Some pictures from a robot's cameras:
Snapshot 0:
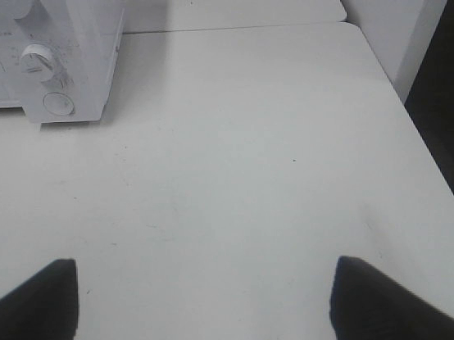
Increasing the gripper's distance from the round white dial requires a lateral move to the right.
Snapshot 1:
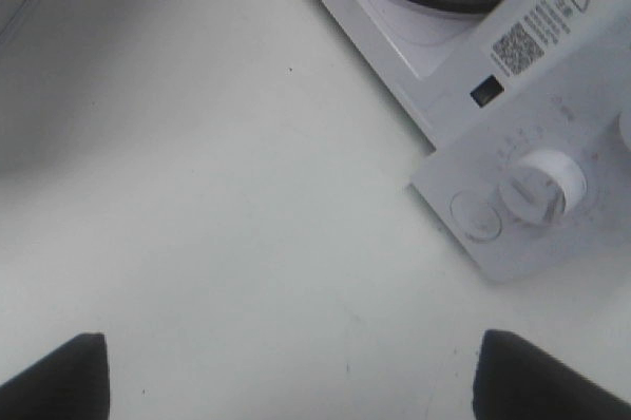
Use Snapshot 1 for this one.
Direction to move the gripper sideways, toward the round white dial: right.
